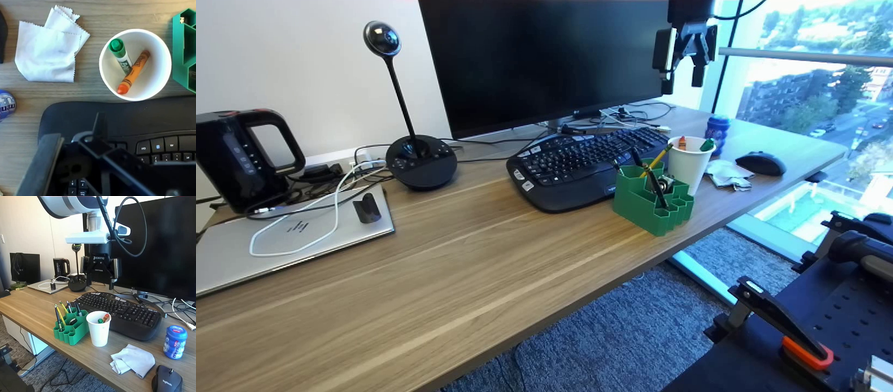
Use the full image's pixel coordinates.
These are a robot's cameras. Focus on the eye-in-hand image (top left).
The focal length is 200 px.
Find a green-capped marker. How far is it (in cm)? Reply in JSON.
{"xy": [120, 53], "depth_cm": 24.0}
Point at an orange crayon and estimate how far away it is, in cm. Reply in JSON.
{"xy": [135, 71], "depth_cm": 28.2}
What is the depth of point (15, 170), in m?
0.409
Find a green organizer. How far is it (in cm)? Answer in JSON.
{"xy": [179, 49], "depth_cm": 30.4}
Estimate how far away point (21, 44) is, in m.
0.342
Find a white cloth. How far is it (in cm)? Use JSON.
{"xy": [47, 51], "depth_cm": 34.3}
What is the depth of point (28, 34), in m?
0.339
